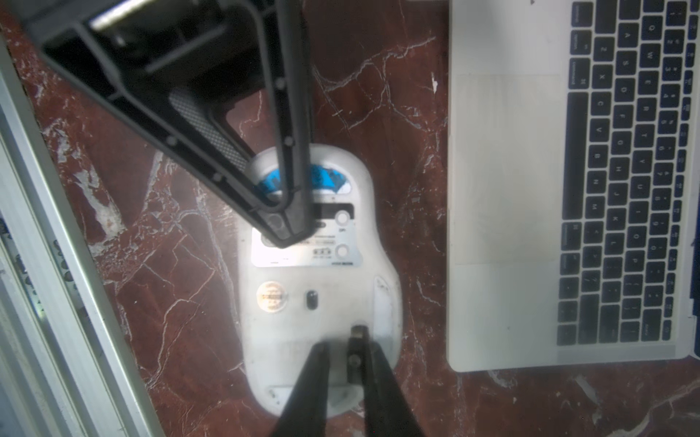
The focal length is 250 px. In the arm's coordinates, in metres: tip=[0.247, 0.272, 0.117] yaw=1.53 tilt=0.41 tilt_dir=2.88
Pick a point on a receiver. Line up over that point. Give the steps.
Receiver: at (358, 341)
Spot straight below the gripper: (345, 355)
Offset right in the image ~ 0.004 m
Offset up in the image ~ 0.006 m
Image right, in the arm's axes = (cos(yaw), sin(yaw)) = (cos(1.53), sin(1.53)) = (0.041, 0.999)
Image up, in the arm's axes = (-sin(yaw), cos(yaw)) = (-0.999, 0.041)
Move = offset right * image right + offset up * image up = 0.004 * (0.041, 0.999) + 0.006 * (-0.999, 0.041) = (-0.006, 0.004) m
New position = tip + move = (0.247, 0.272) + (-0.006, 0.004) = (0.241, 0.276) m
Distance to move = sqrt((-0.006)**2 + 0.004**2) = 0.007 m
Lined up before the move (within 0.02 m)? 0.007 < 0.02, so yes
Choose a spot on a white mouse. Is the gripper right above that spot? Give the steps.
White mouse: at (318, 288)
Spot straight below the gripper: (345, 355)
Offset right in the image ~ -0.011 m
Offset up in the image ~ 0.025 m
Image right, in the arm's axes = (cos(yaw), sin(yaw)) = (cos(1.53), sin(1.53)) = (0.041, 0.999)
Image up, in the arm's axes = (-sin(yaw), cos(yaw)) = (-0.999, 0.041)
Move = offset right * image right + offset up * image up = -0.011 * (0.041, 0.999) + 0.025 * (-0.999, 0.041) = (-0.025, -0.010) m
New position = tip + move = (0.247, 0.272) + (-0.025, -0.010) = (0.222, 0.262) m
Distance to move = sqrt((-0.025)**2 + (-0.010)**2) = 0.027 m
Lined up (within 0.02 m)? 0.027 >= 0.02, so no
